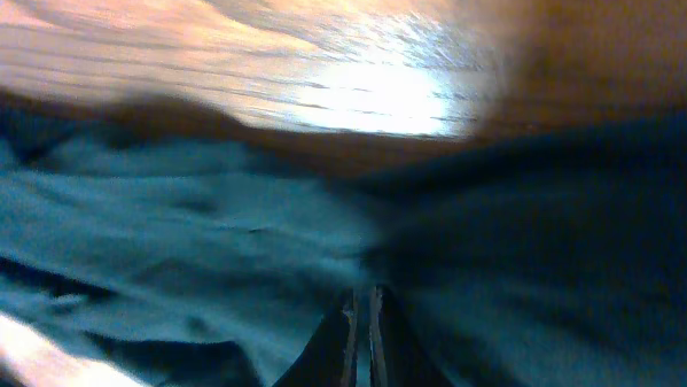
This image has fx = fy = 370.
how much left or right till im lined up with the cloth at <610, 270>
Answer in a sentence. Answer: The arm's lateral step to align the jaws with the cloth at <610, 270> is 0.060 m to the right.
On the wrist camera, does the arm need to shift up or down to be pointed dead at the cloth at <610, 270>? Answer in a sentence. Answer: Seen from the hand camera, aiming at the cloth at <610, 270> calls for a shift up.
